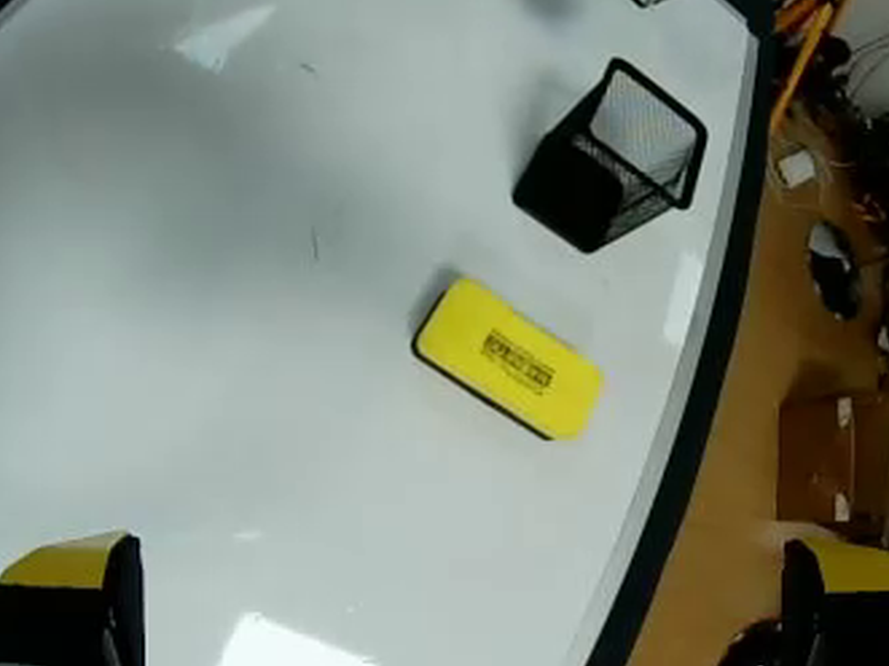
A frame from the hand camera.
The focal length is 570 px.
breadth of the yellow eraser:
2 in
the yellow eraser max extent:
4 in
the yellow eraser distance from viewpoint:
12 in
